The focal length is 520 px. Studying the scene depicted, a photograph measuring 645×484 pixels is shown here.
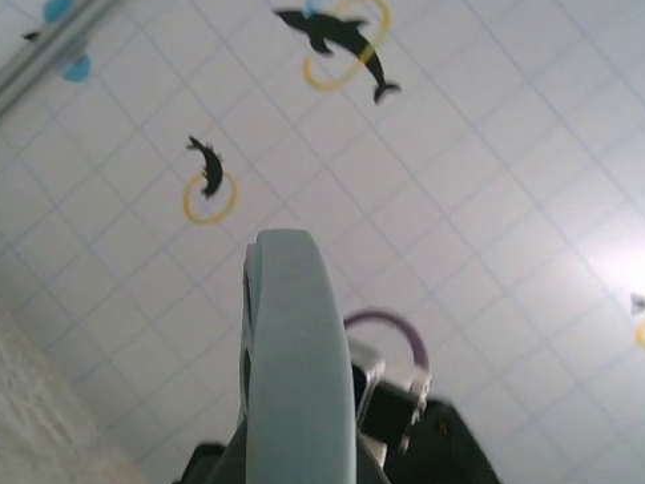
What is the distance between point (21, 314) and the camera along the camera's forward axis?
2.366 ft

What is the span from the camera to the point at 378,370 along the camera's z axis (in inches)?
7.87

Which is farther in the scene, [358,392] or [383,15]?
[383,15]

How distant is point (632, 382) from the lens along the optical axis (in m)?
0.70

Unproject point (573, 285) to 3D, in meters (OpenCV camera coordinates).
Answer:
(0.326, 0.057, 0.695)

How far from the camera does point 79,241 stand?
713mm

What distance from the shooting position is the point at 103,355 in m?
0.72

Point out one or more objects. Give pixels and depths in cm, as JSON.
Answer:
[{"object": "pale green phone case", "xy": [297, 402], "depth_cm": 5.6}]

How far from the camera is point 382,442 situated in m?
0.20

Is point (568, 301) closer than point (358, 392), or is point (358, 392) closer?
point (358, 392)

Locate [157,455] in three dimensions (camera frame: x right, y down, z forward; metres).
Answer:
(-0.237, 0.307, 0.725)

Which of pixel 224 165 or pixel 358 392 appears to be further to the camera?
pixel 224 165

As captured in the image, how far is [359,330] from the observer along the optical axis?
2.330 feet

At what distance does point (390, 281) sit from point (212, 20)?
16.42 inches

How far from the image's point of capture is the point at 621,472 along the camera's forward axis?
28.03 inches

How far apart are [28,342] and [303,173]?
42.0cm

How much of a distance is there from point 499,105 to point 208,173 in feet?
1.27

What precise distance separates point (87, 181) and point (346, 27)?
16.00 inches
